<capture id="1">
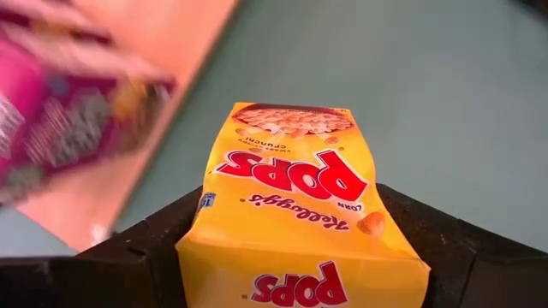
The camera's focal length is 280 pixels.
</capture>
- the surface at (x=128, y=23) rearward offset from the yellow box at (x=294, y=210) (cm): 14.9
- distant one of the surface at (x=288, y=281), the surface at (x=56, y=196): surface at (x=56, y=196)
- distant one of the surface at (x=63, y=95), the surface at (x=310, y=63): surface at (x=310, y=63)
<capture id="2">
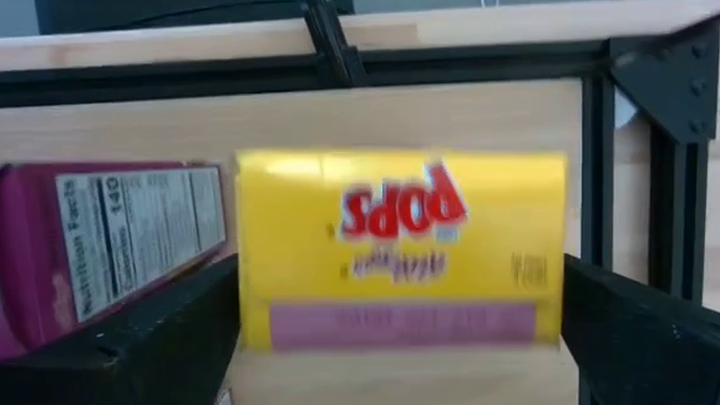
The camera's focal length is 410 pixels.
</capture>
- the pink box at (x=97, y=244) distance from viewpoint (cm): 10.8
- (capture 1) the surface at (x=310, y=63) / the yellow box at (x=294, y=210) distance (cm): 20.6
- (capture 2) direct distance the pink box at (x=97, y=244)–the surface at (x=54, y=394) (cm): 6.9
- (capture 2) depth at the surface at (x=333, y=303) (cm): 8.5
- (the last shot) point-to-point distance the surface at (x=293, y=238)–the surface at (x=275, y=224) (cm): 0.5
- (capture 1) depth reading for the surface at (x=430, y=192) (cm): 27.4
